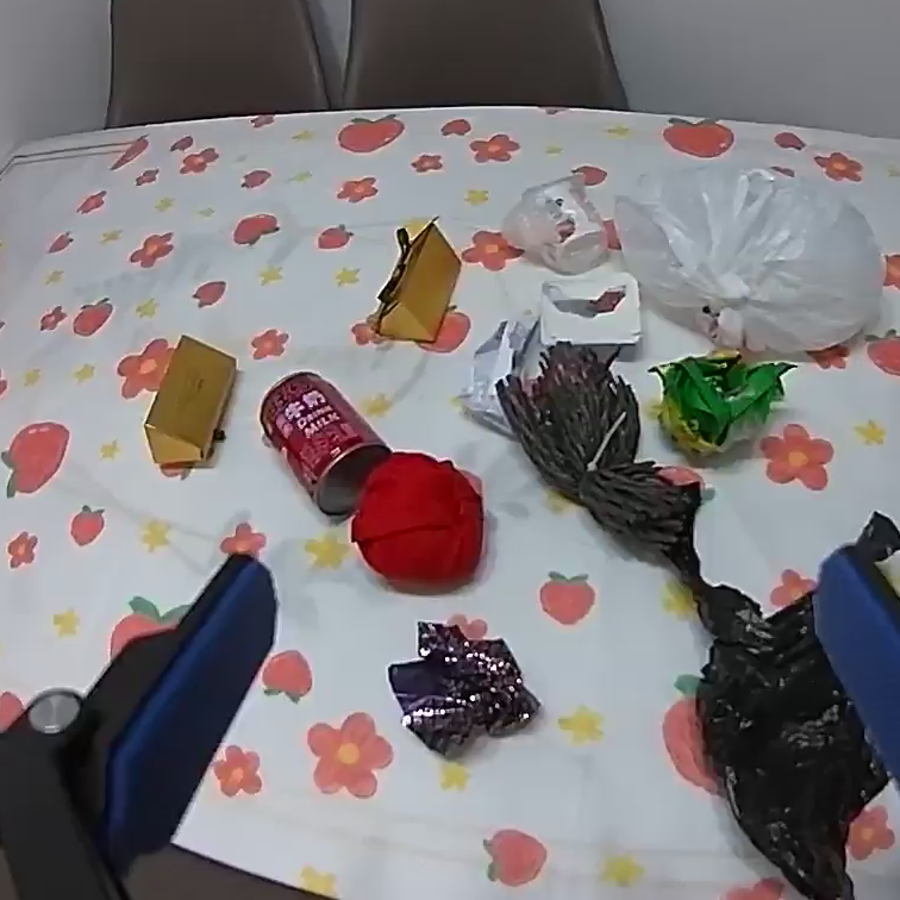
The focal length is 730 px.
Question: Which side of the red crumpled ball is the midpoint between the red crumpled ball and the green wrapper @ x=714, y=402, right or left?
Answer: right

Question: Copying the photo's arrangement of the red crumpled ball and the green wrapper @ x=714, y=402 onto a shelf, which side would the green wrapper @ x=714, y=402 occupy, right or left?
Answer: right

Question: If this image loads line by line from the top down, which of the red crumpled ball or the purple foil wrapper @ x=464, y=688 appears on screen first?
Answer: the red crumpled ball

